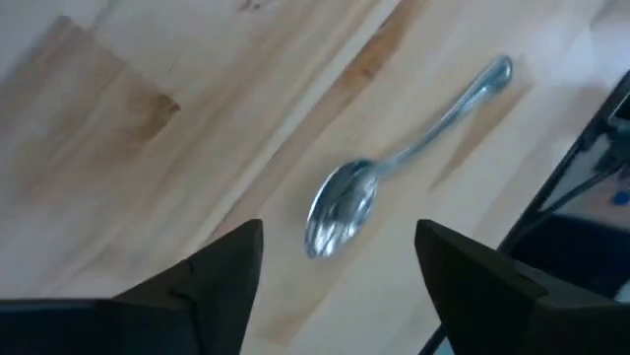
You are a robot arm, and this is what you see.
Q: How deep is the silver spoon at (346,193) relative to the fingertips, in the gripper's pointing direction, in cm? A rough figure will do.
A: 7 centimetres.
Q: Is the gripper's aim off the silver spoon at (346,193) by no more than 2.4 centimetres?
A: Yes.
